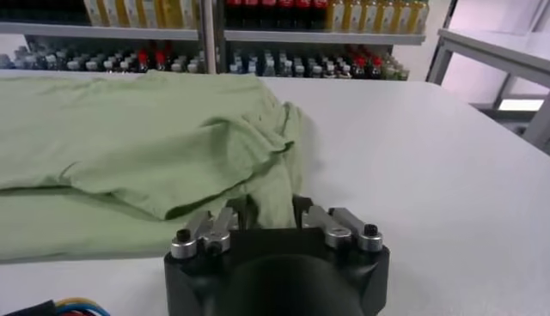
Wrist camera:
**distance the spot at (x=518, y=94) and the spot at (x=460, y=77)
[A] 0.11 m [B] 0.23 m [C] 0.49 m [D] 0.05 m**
C

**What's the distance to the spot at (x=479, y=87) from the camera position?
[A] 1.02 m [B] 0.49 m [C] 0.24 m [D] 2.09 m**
D

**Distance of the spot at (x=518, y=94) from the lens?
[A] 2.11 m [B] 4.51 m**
A

